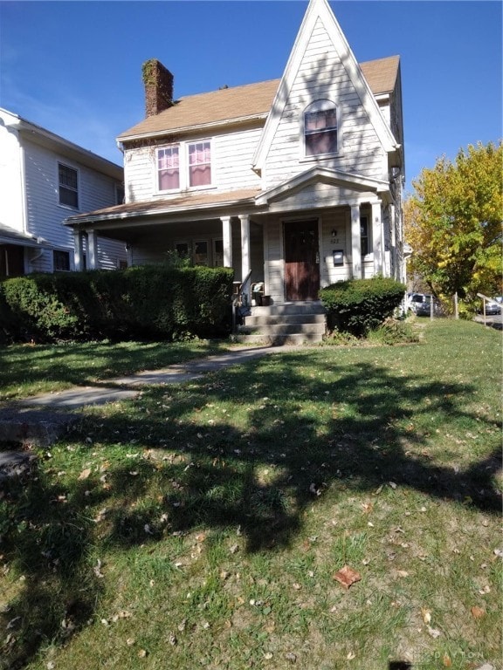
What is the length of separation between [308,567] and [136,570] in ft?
2.95

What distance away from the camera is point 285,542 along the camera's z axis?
2719 mm

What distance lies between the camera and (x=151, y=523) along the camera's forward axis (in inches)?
114

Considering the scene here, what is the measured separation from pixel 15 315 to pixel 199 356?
5466mm

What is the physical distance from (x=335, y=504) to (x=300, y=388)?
231 cm

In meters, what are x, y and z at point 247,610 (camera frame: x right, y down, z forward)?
(-0.02, 1.32, 2.38)

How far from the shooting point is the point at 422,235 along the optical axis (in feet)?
84.5

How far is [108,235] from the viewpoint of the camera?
54.7 feet

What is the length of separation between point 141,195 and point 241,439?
14821mm

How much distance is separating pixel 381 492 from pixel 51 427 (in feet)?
8.03

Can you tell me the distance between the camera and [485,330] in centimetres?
1455

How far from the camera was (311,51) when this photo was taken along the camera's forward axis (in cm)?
1396

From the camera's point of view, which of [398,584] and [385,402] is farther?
[385,402]

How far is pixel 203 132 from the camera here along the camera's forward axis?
16125 millimetres

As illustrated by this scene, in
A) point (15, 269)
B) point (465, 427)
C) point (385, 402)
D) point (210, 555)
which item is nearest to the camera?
point (210, 555)

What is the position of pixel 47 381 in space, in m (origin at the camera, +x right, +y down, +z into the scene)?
(-2.47, 0.57, 6.01)

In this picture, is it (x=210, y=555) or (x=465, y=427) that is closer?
(x=210, y=555)

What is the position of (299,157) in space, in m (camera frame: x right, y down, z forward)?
(1.35, -5.04, 14.09)

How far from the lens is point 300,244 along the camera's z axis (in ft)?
47.4

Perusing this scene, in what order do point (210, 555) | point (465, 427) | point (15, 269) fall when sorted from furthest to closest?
point (15, 269)
point (465, 427)
point (210, 555)

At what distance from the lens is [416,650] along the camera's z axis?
215 cm

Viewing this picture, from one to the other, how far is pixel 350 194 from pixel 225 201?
11.0 ft
